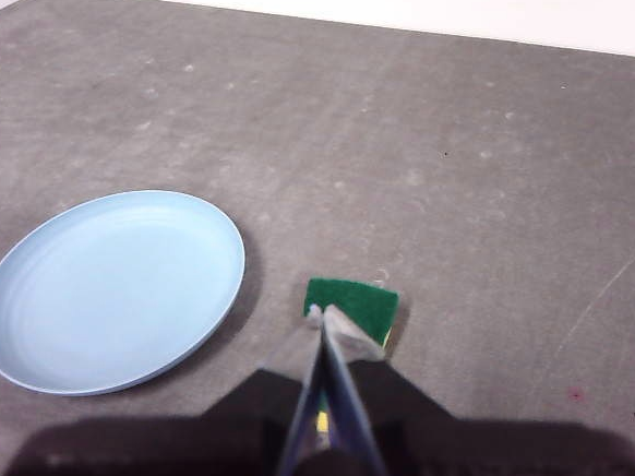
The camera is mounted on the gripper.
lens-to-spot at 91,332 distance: 37.8 centimetres
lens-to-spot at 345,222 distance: 45.7 centimetres
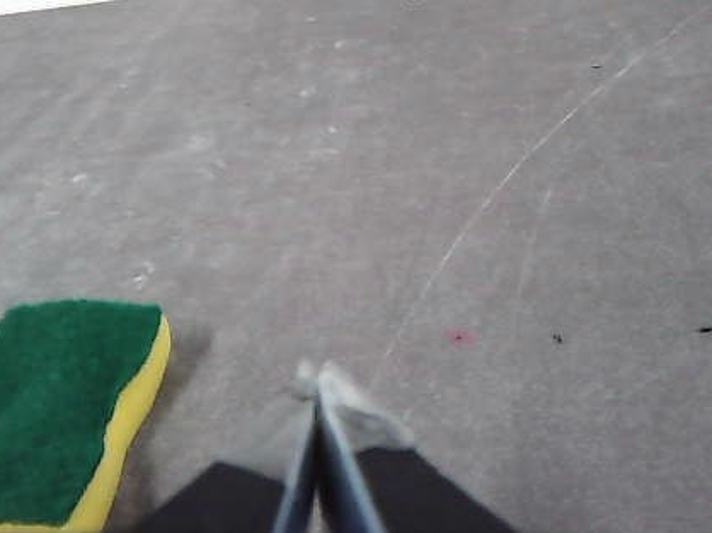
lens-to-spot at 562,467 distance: 25.5 centimetres
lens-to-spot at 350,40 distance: 58.8 centimetres
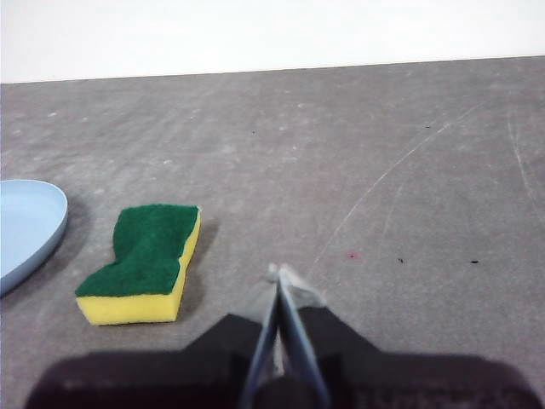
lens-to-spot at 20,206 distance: 39.8 centimetres
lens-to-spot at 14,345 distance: 26.6 centimetres
